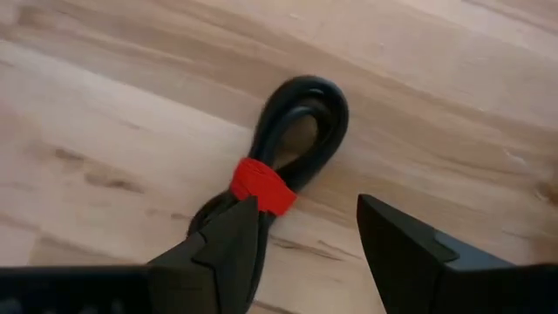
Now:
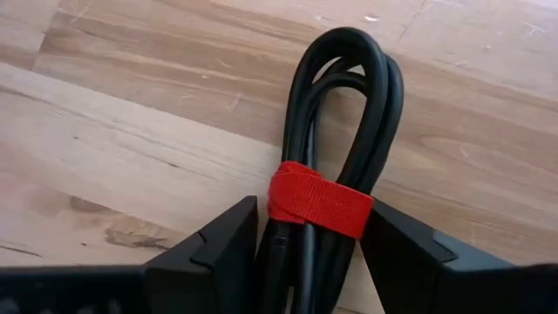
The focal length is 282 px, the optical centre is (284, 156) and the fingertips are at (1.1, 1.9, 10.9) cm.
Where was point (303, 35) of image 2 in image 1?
[241, 26]
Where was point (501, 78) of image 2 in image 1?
[389, 71]
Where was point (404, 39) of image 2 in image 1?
[320, 35]
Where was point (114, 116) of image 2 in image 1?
[86, 86]
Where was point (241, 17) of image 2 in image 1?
[189, 7]
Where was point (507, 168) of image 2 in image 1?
[384, 139]
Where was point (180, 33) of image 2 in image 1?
[139, 18]
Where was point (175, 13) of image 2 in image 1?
[135, 0]
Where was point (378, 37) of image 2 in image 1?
[300, 33]
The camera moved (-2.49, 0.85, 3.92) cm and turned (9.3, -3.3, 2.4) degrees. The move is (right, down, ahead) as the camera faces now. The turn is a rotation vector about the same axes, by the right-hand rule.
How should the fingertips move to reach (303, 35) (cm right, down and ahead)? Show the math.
Match in image 1: (241, 26)
Lens distortion: small
Without the rotation = (241, 26) rotated by (-9.3, 3.3, -2.4) degrees = (255, 80)
Parallax in x = 255 - 303 = -48 px
Pixels from centre = 255 - 284 = -29 px
Depth = (focal length × move right - pixels from centre × move ahead) / parallax = (282 × (-2.49) - (-29) × 3.92) / (-48) = (-702.18 - (-113.68)) / (-48) = -588.5 / (-48) = 12.3 cm
Right of the camera = (x - centre x) × depth / focal length = (303 - 284) × 12.3 / 282 = 0.8 cm
Down from the camera = (y - centre y) × depth / focal length = (35 - 156) × 12.3 / 282 = -5.3 cm
From the fingertips = (right, down, depth) - fingertips = (0.8, -5.3, 12.3) - (1.1, 1.9, 10.9) = (-0.3, -7.2, 1.4) cm
Between the fingers? no
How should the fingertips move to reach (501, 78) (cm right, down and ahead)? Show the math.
Match in image 1: (389, 71)
Lens distortion: small
Without the rotation = (389, 71) rotated by (-9.3, 3.3, -2.4) degrees = (401, 113)
Parallax in x = 401 - 501 = -100 px
Pixels from centre = 401 - 284 = 117 px
Depth = (focal length × move right - pixels from centre × move ahead) / parallax = (282 × (-2.49) - 117 × 3.92) / (-100) = (-702.18 - 458.64) / (-100) = -1160.82 / (-100) = 11.6 cm
Right of the camera ≈ 9.1 cm
Down from the camera ≈ -3.2 cm
From the fingertips = (right, down, depth) - fingertips = (9.1, -3.2, 11.6) - (1.1, 1.9, 10.9) = (8.0, -5.1, 0.7) cm
Between the fingers? no
